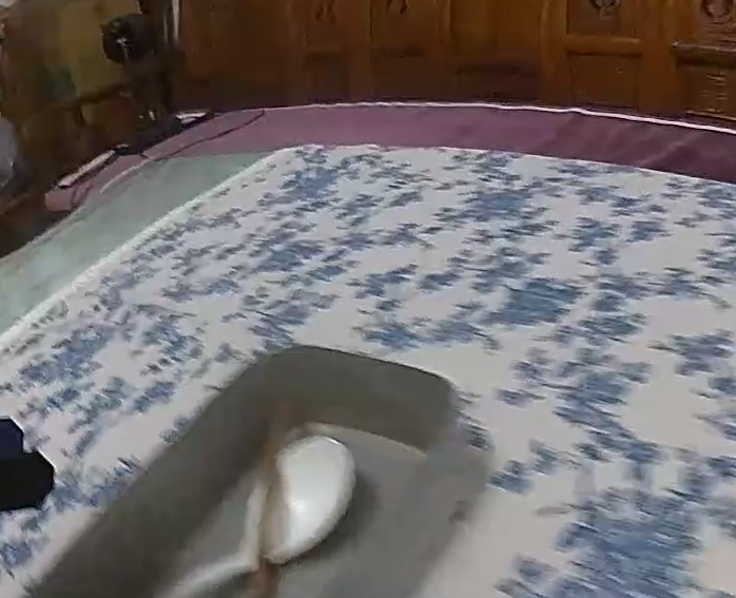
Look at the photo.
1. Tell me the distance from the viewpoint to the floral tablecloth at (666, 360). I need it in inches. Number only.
13.7
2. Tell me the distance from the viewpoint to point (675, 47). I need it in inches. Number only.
42.4
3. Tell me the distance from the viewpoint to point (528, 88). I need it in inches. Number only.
50.7
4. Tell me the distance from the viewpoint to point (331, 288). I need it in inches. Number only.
19.6
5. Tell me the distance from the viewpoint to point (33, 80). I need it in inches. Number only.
69.4
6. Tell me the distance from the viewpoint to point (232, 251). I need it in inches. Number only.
23.9
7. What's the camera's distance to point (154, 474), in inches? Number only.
11.2
